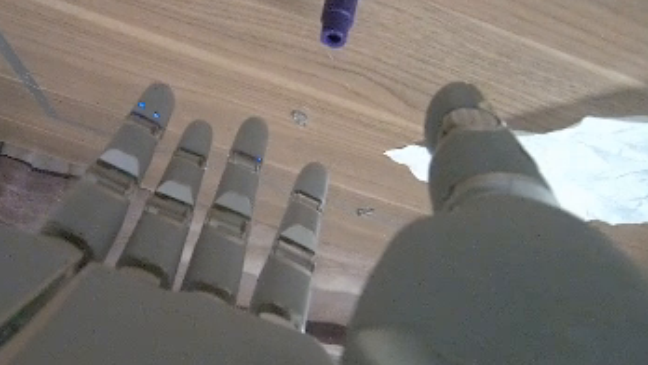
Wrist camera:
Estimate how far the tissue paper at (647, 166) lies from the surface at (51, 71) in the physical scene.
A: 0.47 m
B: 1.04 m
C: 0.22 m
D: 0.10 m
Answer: A: 0.47 m
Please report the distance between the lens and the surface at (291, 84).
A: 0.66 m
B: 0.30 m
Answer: B: 0.30 m
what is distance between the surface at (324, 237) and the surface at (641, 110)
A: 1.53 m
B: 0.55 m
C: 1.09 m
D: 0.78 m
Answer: B: 0.55 m
